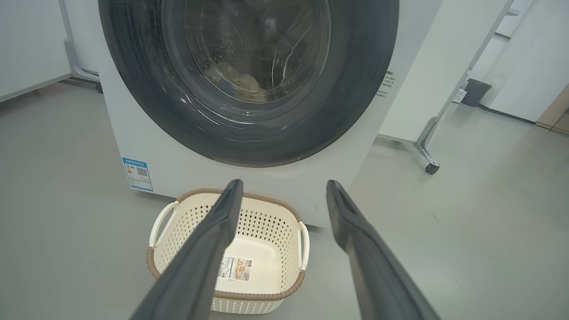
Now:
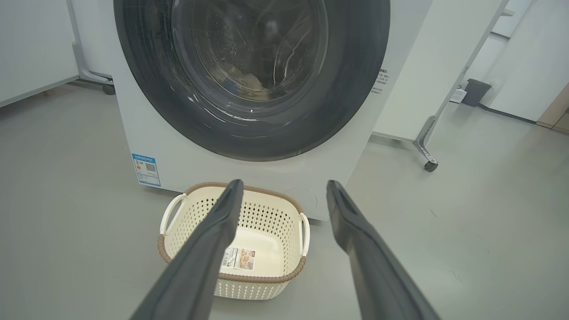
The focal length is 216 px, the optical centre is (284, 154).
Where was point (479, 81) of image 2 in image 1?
[479, 81]
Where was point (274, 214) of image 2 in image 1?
[271, 221]
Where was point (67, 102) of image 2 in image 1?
[59, 102]
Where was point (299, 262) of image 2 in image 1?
[298, 276]
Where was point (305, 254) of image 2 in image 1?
[304, 267]
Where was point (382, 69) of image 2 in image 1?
[388, 71]
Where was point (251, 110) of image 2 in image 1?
[248, 113]
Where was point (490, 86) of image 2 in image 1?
[490, 86]
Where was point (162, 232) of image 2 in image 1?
[151, 244]
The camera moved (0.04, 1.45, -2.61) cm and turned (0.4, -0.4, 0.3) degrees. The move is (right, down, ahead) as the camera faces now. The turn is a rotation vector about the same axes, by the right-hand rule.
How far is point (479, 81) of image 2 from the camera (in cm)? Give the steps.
Same point in image 1: (479, 81)
Lens distortion: too large to triangulate
Estimated depth: about 254.4 cm
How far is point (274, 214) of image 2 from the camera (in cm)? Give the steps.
Same point in image 1: (271, 221)
Lens distortion: small
Corrected for the turn = (271, 221) rotated by (-0.4, 0.4, -0.3) degrees = (273, 223)
Disparity in y = 223 - 214 = 9 px, too small to triangulate
Estimated depth: about 55.5 cm
